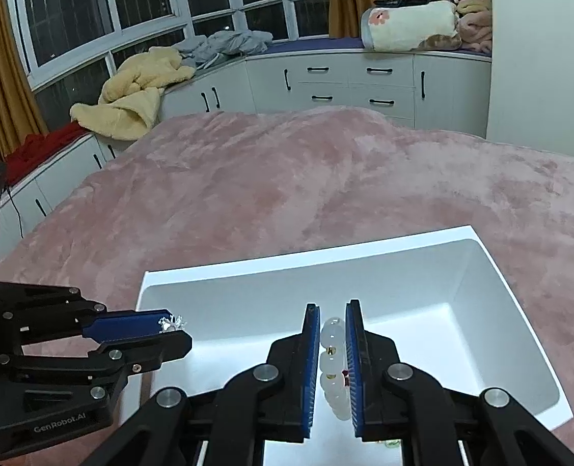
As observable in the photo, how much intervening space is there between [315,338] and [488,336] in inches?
8.06

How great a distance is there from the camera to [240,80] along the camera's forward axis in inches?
70.49

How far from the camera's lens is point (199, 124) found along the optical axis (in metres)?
0.83

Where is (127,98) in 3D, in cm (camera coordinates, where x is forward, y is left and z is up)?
(129.4, 81.0, 64.6)

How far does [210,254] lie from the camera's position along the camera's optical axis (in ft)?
1.20

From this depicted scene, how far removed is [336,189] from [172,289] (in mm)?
303

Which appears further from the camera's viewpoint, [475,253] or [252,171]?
[252,171]

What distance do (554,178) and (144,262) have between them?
25.58 inches

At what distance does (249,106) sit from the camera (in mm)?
1901

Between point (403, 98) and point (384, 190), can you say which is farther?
point (403, 98)

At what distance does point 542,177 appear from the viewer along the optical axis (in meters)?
0.39

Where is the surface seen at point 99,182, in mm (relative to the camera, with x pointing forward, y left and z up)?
(778, 548, 141)

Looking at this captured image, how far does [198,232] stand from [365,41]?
51.24 inches

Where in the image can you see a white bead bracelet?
[334,365]

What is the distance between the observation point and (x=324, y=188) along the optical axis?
464mm

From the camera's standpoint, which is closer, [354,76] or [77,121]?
[77,121]

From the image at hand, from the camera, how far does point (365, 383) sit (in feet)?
0.24

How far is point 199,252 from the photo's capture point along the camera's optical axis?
0.37 m
